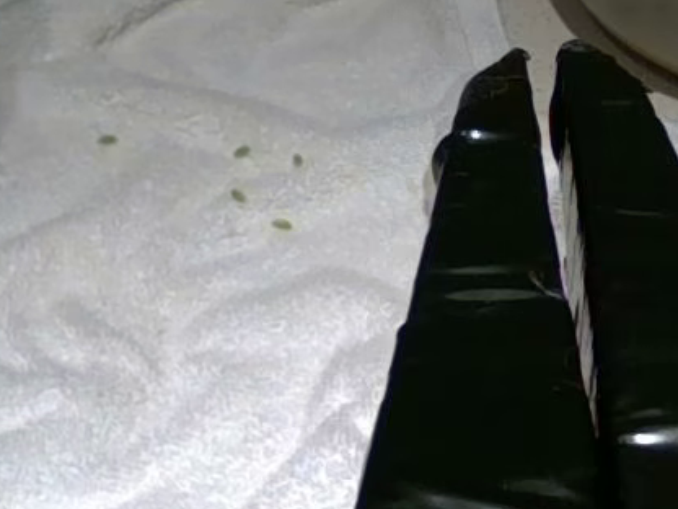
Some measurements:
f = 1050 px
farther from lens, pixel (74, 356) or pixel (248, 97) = Pixel (248, 97).
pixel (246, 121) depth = 48 cm.
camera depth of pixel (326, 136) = 47 cm.
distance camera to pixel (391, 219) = 44 cm.
